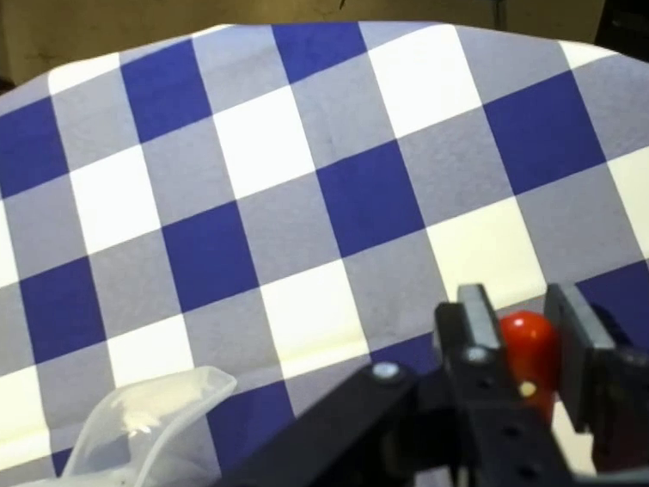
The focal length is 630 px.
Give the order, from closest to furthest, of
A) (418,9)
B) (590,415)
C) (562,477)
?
(562,477)
(590,415)
(418,9)

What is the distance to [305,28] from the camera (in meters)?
0.31

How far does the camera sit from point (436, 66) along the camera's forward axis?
283mm

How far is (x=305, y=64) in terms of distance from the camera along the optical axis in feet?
1.00

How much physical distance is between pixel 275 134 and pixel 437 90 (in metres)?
0.08

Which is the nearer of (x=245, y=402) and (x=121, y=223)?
(x=245, y=402)

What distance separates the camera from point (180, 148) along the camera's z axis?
1.046 feet

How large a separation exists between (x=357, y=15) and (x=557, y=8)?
1.123 ft

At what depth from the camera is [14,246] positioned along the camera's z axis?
0.34 m

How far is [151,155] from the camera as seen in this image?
323mm

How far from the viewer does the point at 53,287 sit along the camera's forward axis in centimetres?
33.1

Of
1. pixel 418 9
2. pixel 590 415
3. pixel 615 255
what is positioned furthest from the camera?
pixel 418 9

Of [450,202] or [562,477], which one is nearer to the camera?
[562,477]

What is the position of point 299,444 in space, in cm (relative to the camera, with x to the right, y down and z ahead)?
(-0.4, 3.2, 10.0)

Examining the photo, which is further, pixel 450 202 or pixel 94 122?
pixel 94 122

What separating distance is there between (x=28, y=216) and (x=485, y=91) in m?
0.24

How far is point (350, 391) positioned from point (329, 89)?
20.9 cm

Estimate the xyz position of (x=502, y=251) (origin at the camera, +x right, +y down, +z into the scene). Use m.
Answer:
(0.076, 0.003, 0.263)

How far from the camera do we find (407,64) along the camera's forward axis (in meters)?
0.29

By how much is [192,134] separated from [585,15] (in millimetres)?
891

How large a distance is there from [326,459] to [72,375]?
257 mm

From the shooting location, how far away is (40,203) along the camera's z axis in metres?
0.34

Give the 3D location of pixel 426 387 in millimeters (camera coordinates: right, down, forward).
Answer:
(21, 29, 124)
